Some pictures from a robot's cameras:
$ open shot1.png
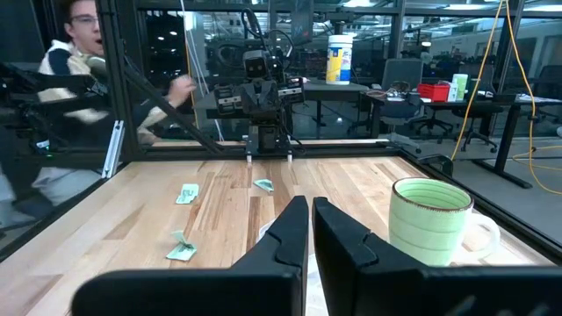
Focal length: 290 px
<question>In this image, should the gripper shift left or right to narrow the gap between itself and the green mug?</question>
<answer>right</answer>
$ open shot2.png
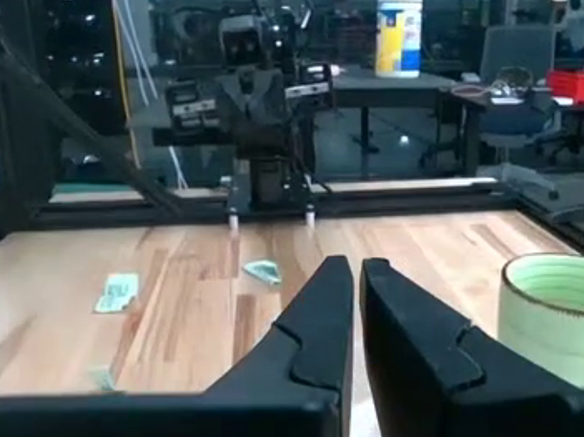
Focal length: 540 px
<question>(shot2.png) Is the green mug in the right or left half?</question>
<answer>right</answer>
